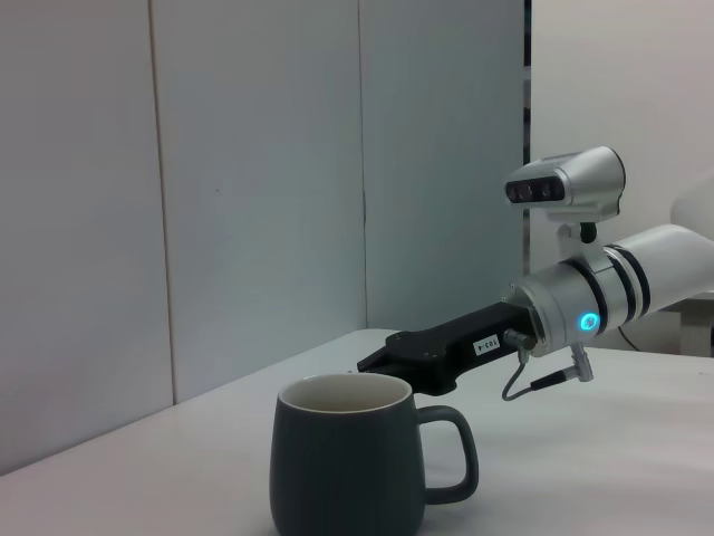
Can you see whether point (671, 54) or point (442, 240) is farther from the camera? point (671, 54)
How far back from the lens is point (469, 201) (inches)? 44.4
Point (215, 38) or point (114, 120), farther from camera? point (215, 38)
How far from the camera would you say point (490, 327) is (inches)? 18.9
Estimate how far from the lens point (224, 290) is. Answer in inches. 28.0
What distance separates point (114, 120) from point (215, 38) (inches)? 6.1
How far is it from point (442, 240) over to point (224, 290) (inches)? 18.6
